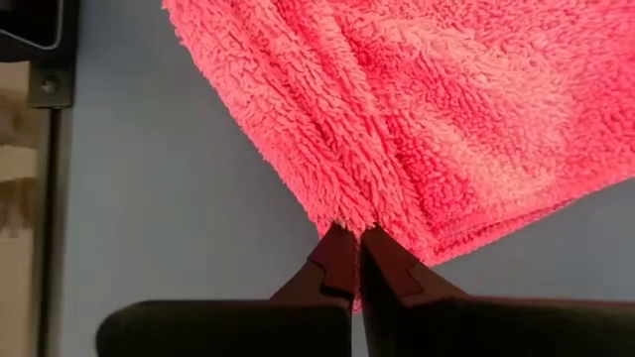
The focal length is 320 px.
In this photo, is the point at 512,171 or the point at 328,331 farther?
the point at 512,171

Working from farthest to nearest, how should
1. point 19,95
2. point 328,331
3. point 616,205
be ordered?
point 19,95 > point 616,205 > point 328,331

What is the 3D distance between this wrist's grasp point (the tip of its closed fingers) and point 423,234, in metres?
0.025

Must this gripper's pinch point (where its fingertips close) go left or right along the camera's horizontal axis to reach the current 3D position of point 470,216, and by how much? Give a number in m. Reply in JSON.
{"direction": "right", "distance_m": 0.041}

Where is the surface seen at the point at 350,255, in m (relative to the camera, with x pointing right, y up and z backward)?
(0.008, -0.018, -0.077)

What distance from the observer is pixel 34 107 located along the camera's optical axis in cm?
13.9

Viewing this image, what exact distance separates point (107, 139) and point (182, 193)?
0.136 ft

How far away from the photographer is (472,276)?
110 mm

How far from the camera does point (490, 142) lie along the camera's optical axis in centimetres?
11.1

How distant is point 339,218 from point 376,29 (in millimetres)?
70

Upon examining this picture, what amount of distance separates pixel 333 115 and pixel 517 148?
0.212ft

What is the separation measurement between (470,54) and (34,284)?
0.197 metres

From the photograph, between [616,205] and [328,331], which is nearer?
[328,331]

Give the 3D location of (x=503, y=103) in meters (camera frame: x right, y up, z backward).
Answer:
(0.064, 0.026, -0.110)

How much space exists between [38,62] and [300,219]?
0.133 metres

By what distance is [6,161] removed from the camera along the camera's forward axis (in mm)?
140

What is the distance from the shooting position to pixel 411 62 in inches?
4.52

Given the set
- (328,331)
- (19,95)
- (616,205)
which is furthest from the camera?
(19,95)

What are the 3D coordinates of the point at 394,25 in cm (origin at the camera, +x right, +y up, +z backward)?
(2.8, 5.7, -11.7)

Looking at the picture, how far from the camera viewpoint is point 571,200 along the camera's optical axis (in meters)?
0.108

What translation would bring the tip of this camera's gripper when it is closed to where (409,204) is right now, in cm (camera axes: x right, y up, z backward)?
(2.1, 1.0, -0.1)

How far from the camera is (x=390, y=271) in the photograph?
0.226ft

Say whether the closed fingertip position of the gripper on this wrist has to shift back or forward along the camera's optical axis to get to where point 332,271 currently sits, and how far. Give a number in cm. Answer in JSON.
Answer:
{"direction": "back", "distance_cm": 4.0}

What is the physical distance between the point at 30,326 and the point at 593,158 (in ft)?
0.738

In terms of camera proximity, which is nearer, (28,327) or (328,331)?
(328,331)

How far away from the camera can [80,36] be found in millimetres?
137

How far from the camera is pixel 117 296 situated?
127 millimetres
